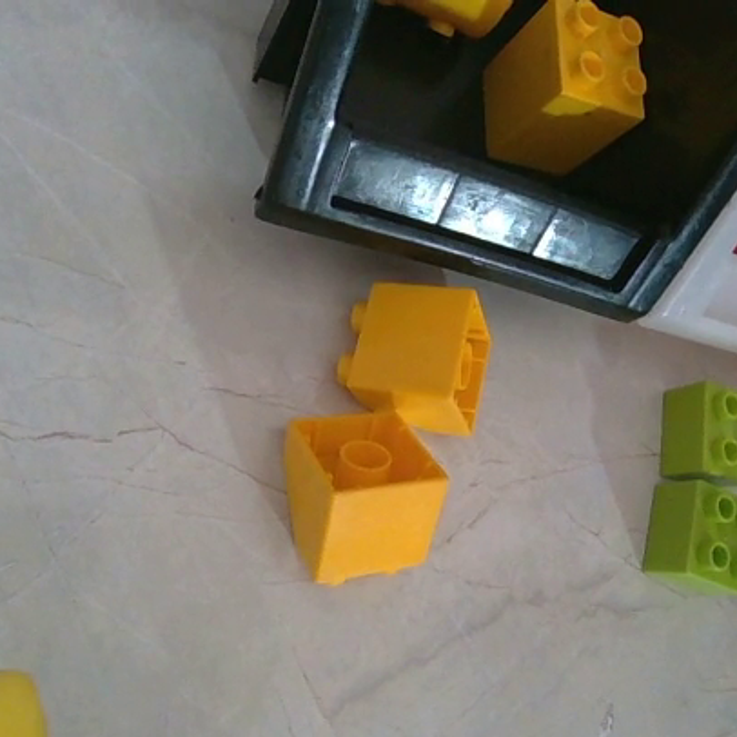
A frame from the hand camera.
**If the image is cropped to the columns between its right edge and the yellow lego located at (567, 86)'s center, is the yellow brick located at (363, 481)'s center inside the crop?**
no

**Suppose the picture were reflected as in a mirror. Where would the yellow lego located at (567, 86) sit relative to the gripper, right or left?**
left

**In OpenGL-style texture coordinates with v = 0 at the bottom of the image, which has the greater v, the yellow lego located at (567, 86) or the yellow brick located at (363, 481)?**
the yellow lego

**Suppose the picture is drawn on a screen starting at its bottom row. Which shows up first, the yellow lego located at (567, 86) or the yellow brick located at (363, 481)?**
the yellow brick

